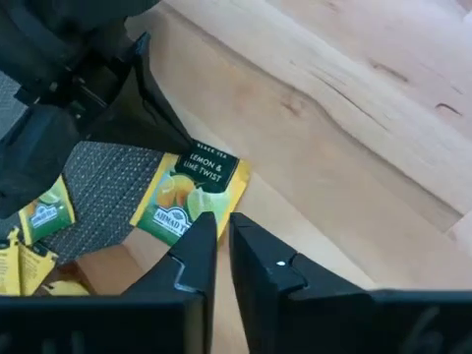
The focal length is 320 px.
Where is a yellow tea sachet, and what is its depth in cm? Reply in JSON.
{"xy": [200, 181], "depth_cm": 22.7}
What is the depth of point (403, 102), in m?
0.18
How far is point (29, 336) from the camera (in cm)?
3.4
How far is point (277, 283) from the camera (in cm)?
6.4
